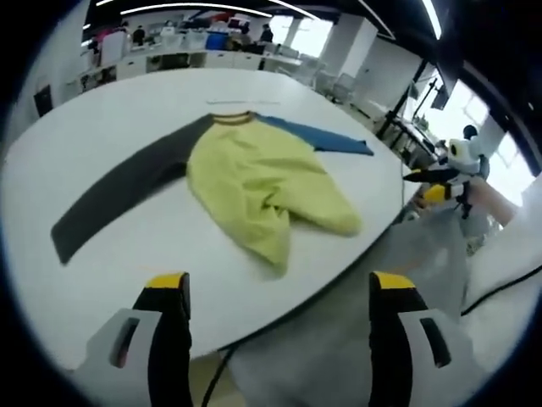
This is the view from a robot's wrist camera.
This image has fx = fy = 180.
**how far apart the point at (146, 138) and the point at (147, 272)
Give it in m. Just the number.**
0.300

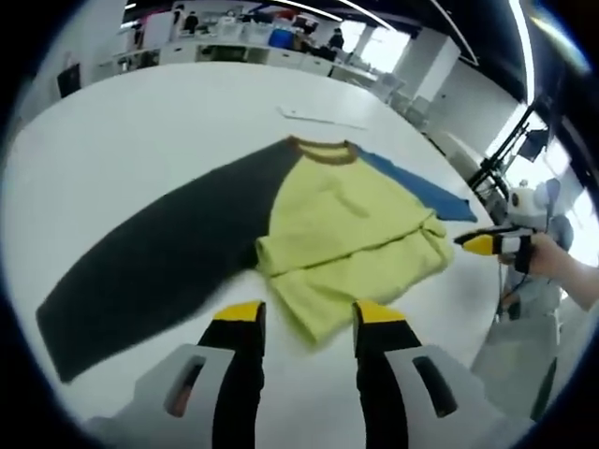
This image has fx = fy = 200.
**how far apart the point at (282, 365) and the point at (423, 67)
Give it in m. Just the number.**
4.807

